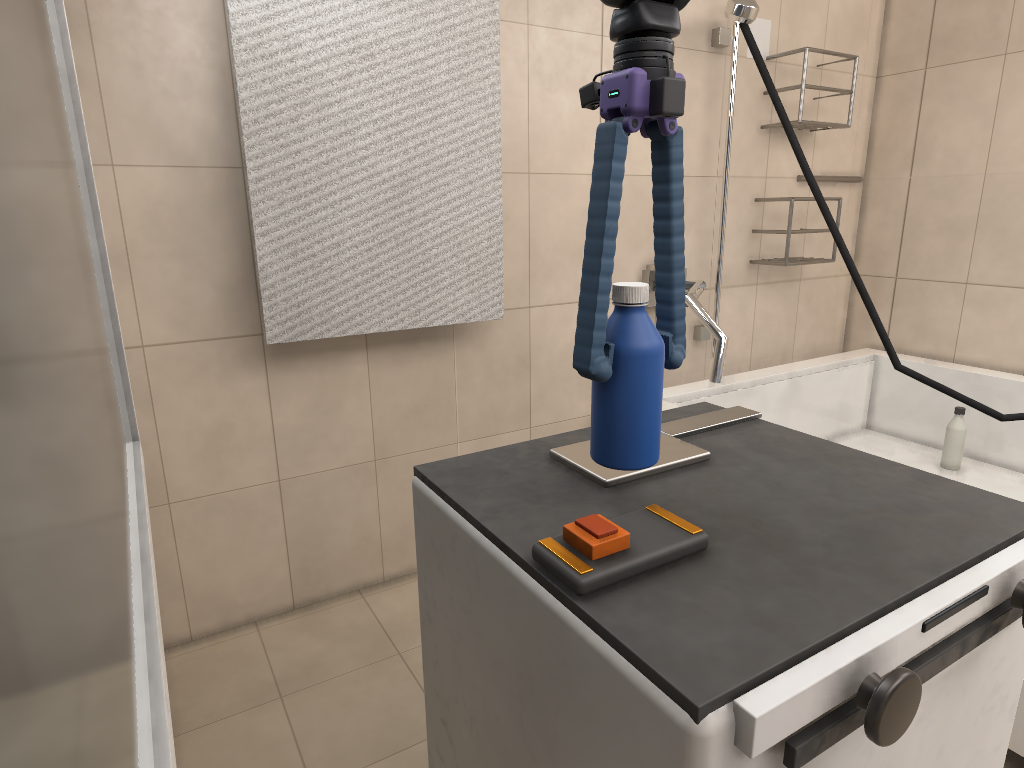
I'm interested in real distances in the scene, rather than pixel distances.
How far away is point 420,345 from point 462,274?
0.990 ft

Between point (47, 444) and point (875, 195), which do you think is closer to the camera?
point (47, 444)

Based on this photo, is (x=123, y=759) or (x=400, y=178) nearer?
(x=123, y=759)

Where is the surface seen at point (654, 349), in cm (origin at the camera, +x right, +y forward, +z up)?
(16.4, 73.7, 4.0)

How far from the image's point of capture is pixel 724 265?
107.51 inches

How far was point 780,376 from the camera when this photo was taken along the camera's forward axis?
272.2cm

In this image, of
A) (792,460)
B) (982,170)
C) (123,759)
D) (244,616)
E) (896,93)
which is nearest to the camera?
(123,759)

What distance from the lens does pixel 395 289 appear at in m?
1.83

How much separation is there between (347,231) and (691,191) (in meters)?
1.46

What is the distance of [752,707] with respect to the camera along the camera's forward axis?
492mm

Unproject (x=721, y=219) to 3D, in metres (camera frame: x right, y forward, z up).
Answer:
(0.826, 2.535, 0.649)

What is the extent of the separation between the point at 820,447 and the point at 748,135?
6.692 feet

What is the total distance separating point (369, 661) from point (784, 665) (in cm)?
154.0

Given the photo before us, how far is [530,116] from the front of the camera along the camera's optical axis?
2.12 metres

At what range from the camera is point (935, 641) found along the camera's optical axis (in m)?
0.62

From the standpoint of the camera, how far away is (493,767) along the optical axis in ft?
2.75

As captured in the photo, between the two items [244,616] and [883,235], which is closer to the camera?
[244,616]

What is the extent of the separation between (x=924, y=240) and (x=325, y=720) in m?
3.04

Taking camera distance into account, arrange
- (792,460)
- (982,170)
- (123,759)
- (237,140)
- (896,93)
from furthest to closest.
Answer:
(896,93), (982,170), (237,140), (792,460), (123,759)

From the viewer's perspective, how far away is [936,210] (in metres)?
2.83

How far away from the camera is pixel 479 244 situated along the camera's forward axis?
6.345 feet

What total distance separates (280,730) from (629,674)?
1.38m

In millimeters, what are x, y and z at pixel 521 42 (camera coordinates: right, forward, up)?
(30, 2043, 1085)
